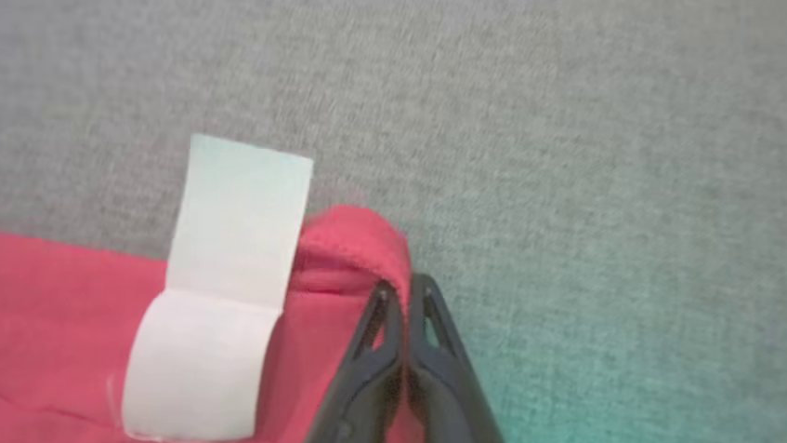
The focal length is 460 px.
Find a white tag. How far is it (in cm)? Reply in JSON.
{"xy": [223, 291], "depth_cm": 9.9}
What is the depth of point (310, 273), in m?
0.106
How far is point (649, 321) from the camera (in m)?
0.106
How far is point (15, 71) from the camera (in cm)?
13.9
